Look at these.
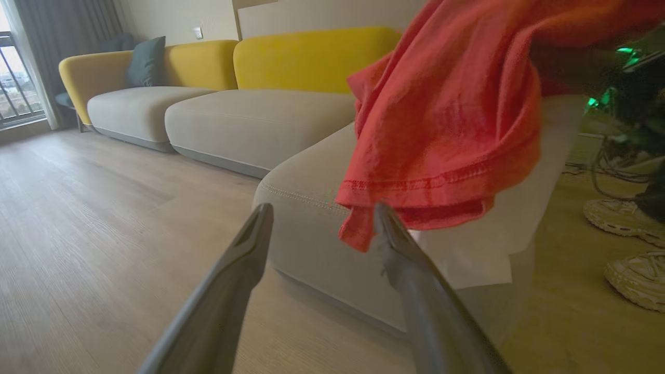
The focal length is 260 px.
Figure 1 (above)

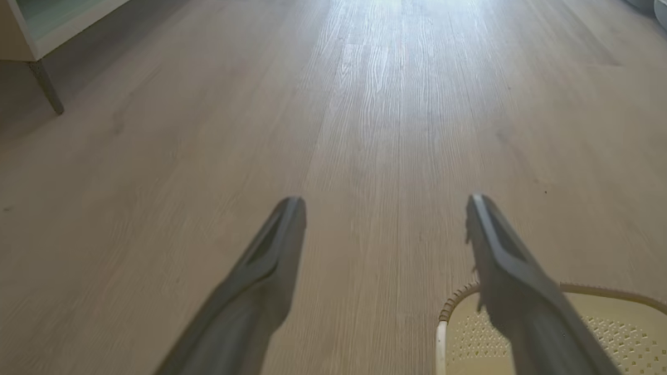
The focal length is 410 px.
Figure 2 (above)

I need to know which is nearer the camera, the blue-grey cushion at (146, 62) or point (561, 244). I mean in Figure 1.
Point (561, 244)
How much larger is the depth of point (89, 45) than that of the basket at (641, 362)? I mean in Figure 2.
About 84 centimeters
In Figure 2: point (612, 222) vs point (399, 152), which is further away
Point (399, 152)
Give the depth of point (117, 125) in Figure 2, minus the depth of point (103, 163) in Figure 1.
-61 centimeters
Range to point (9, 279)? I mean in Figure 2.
About 70 centimeters
